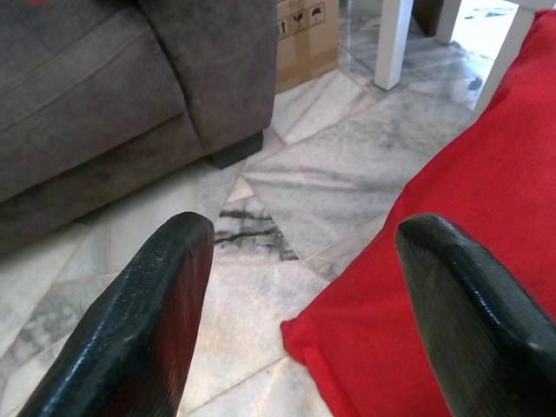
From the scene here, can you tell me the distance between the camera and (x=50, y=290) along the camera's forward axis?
2.259ft

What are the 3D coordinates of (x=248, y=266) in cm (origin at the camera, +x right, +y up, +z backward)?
(-5.9, -11.8, -67.1)

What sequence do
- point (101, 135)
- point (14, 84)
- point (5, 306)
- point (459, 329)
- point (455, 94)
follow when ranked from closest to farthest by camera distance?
point (459, 329), point (14, 84), point (101, 135), point (5, 306), point (455, 94)

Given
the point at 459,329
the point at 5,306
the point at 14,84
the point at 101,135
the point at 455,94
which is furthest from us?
the point at 455,94

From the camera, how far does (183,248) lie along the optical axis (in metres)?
0.076

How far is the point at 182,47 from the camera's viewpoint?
21.81 inches

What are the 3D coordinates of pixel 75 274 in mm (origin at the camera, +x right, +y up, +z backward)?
(-412, -141, -703)

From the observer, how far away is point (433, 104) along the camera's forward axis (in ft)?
2.733

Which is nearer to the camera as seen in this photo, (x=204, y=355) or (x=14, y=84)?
(x=14, y=84)

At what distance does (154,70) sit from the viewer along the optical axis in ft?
1.770

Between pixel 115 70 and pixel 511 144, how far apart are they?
19.94 inches

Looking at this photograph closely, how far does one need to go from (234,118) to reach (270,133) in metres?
0.165

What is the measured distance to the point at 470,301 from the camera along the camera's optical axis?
0.211 ft

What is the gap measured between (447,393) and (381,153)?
74.3 cm

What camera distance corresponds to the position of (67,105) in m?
0.503

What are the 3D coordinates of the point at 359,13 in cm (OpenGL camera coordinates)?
(24.7, 58.8, -107.1)

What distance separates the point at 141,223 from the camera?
755mm

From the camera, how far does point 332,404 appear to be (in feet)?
1.672

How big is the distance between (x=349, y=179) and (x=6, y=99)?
59.5 cm

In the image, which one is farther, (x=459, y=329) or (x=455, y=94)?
(x=455, y=94)

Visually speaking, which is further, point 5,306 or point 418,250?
point 5,306

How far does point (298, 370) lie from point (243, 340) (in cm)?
10.4

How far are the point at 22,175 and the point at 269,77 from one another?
1.481ft
